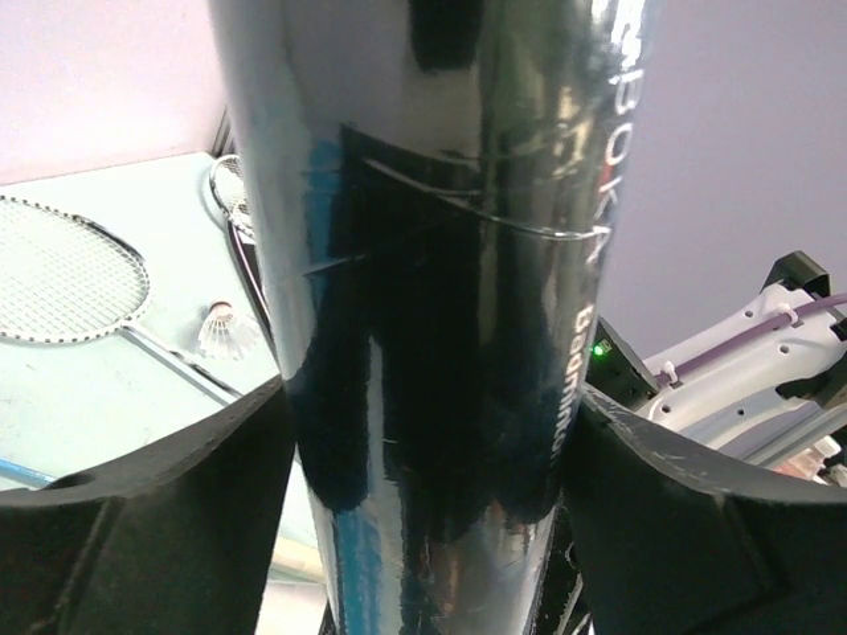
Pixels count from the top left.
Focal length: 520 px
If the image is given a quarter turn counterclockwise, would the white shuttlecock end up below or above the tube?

below

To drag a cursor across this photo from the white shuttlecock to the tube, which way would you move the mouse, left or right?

right

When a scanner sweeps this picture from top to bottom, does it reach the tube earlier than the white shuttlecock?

yes

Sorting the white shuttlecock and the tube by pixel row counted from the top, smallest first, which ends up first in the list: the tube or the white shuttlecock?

the tube

